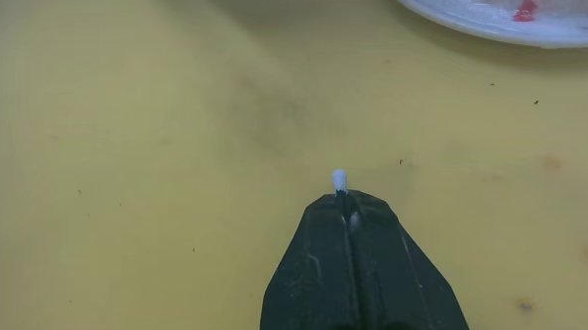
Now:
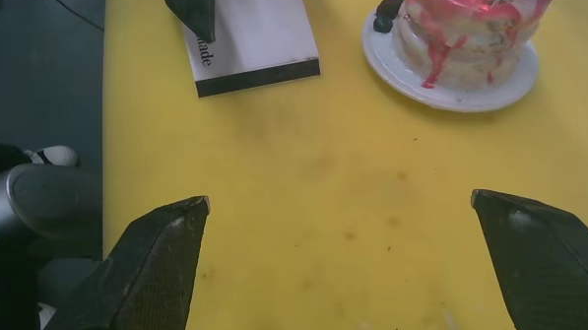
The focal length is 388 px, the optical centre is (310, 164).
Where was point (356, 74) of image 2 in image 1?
[393, 33]
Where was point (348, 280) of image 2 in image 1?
out of view
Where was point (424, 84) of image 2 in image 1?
[516, 17]
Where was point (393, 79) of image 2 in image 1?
[463, 20]
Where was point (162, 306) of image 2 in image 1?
on the gripper
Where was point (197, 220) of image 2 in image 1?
on the gripper
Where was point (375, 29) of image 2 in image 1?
out of view
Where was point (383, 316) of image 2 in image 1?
out of view
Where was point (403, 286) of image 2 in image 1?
out of view
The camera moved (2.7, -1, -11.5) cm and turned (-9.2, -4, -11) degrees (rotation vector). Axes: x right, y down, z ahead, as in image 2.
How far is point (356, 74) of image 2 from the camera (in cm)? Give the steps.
Same point in image 1: (393, 33)
Lens distortion: small
Corrected for the turn = (393, 33) rotated by (9.2, 4, 11) degrees = (461, -21)
Parallax in x = 461 − 356 = 105 px
Pixels from centre = 461 − 310 = 151 px
Depth = (focal length × move right − pixels from centre × move ahead) ÷ parallax = (388 × 2.7 − 151 × (-11.5)) ÷ 105 = (1047.6 − (-1736.5)) ÷ 105 = 2784.1 ÷ 105 = 26.5 cm
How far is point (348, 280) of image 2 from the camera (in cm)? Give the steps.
Same point in image 1: out of view, so can't triangulate
Depth ≈ 18.9 cm
